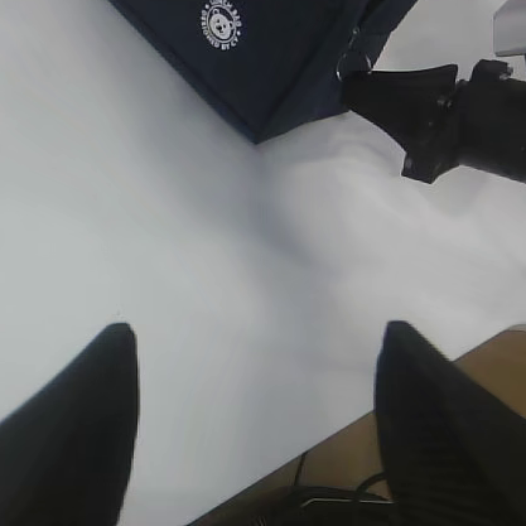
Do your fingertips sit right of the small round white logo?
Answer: Yes.
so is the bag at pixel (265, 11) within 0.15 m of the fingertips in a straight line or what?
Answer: No.
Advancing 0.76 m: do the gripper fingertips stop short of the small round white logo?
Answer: No.
